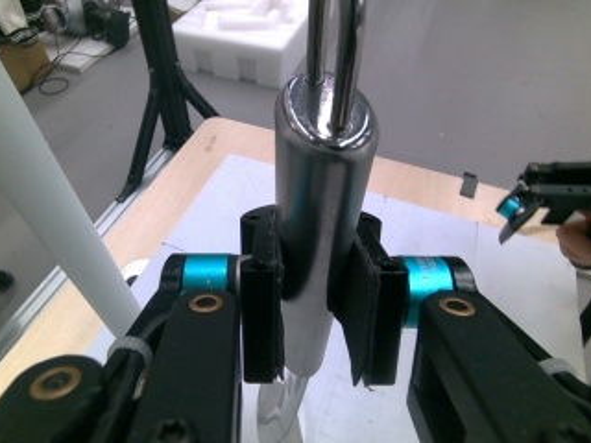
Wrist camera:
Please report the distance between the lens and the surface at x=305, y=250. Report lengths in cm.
Roughly 9.0 centimetres from the viewpoint.
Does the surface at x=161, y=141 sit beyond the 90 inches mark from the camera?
no
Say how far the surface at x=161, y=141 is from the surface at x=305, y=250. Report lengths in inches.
approx 66.2 inches
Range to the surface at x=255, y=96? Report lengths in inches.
About 75.3 inches from the camera.
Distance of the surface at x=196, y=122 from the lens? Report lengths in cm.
I'd estimate 179.3 centimetres.
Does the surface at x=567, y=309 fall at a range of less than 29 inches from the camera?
yes
